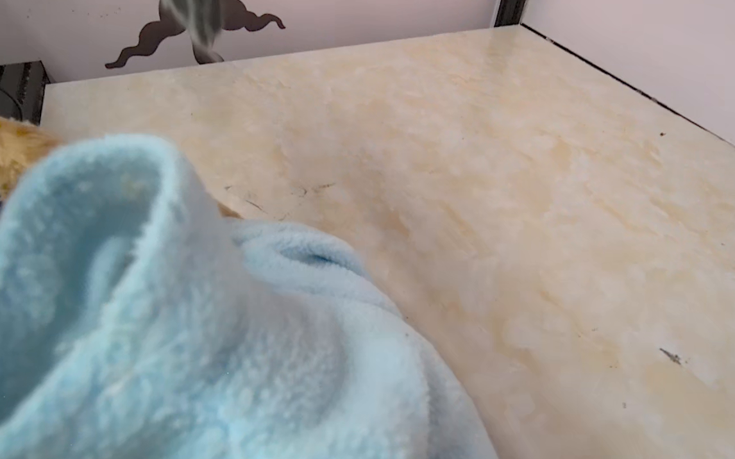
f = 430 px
- Checking: how far is the surface at (x=615, y=130) from my camera right now? No need to be exact.
- Depth: 20in.
- Let me know the depth of the surface at (x=492, y=354). No need to be exact.
- It's roughly 11in from the lens.
- Which is further into the scene, the surface at (x=481, y=173) or the surface at (x=340, y=6)?
- The surface at (x=340, y=6), it's more distant.
